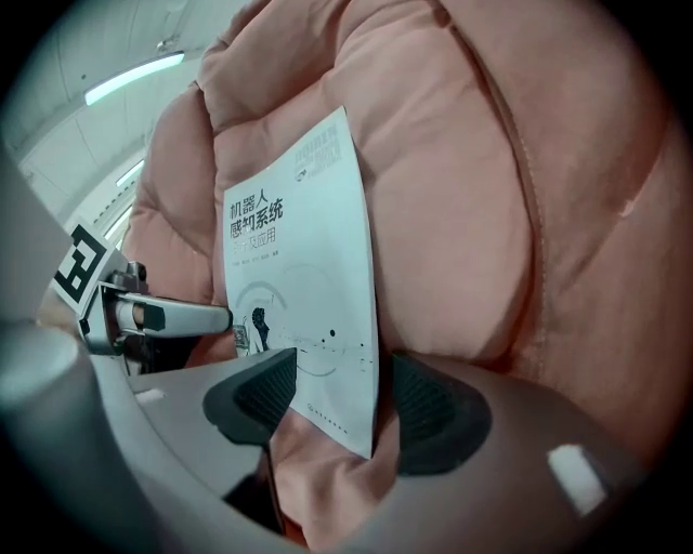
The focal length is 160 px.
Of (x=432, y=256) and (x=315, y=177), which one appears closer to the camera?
(x=432, y=256)

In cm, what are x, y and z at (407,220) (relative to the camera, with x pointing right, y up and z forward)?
(3.3, 2.8, 8.0)

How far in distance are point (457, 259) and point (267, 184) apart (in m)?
0.168

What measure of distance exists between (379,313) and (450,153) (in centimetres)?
10.0

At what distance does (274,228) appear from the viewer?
0.136 metres

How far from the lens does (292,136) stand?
0.126 meters

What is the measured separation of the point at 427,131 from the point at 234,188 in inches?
8.25

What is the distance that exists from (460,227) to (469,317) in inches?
1.70

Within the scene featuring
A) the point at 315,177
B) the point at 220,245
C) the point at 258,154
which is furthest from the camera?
the point at 220,245

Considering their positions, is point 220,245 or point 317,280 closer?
point 317,280

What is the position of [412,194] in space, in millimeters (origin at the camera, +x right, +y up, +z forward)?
(35, 42, 78)

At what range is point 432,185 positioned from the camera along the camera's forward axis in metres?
0.071

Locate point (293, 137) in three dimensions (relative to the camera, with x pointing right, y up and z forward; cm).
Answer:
(-4.8, 12.9, 12.6)

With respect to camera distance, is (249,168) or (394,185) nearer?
(394,185)

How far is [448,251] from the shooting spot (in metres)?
0.071

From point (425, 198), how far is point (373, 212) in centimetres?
3.0

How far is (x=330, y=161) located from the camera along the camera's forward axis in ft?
0.327

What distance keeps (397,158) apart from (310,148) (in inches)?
2.90

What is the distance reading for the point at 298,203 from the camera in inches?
4.78

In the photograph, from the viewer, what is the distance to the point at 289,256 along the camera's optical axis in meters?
0.127

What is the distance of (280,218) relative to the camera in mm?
132

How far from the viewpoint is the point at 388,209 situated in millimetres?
86

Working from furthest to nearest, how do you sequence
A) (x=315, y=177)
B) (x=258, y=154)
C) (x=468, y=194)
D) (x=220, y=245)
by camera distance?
(x=220, y=245) > (x=258, y=154) > (x=315, y=177) > (x=468, y=194)
